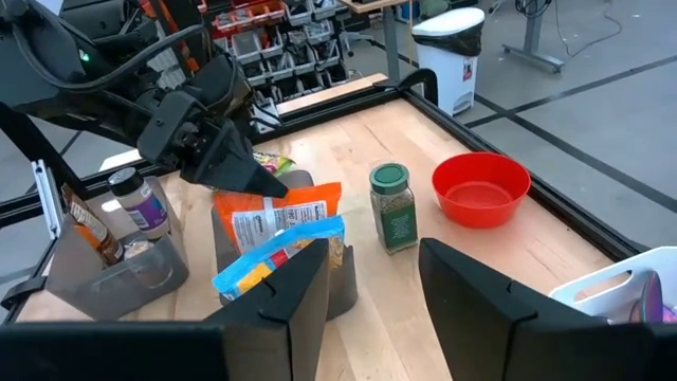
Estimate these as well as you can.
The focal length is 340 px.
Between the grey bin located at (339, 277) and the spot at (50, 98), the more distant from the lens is the grey bin located at (339, 277).
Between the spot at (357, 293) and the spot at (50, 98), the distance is 32.4 cm.
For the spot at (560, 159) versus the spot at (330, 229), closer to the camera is the spot at (330, 229).
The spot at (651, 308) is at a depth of 27.9 cm.
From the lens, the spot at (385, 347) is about 34.0 cm away.
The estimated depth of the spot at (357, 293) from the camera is 39.0 cm.
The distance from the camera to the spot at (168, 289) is 45.0 cm.
